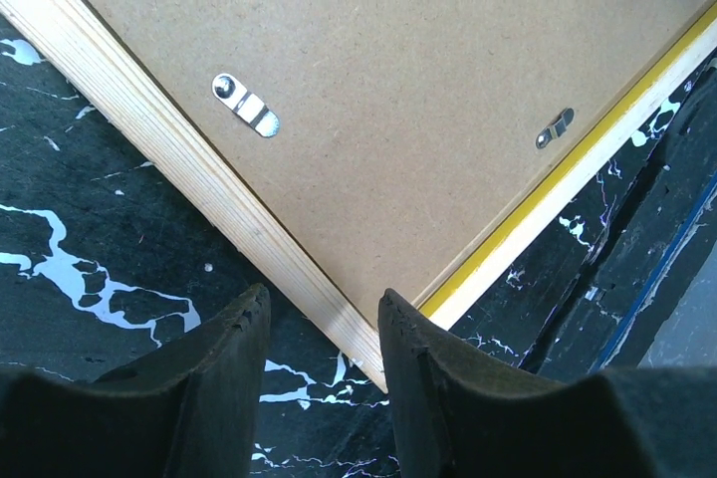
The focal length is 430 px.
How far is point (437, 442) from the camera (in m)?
0.068
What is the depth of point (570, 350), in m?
0.294
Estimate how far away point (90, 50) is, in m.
0.104
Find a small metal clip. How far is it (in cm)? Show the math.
Location: (232, 94)
Edge pixels: (215, 78), (277, 130)
Apparent size = √((277 - 215)² + (130 - 78)²) = 81 px
True size ≈ 2.4 cm
Distance from the camera = focal length × true size / apparent size = 430 × 2.4 / 81 = 12.7 cm
